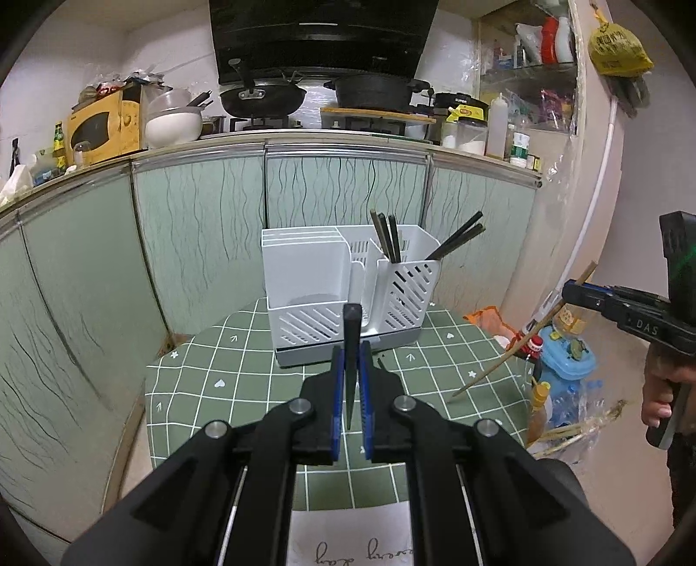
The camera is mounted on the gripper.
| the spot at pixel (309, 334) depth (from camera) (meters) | 0.367 |
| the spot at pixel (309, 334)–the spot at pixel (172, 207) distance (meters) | 0.631 |
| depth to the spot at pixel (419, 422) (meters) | 0.069 |
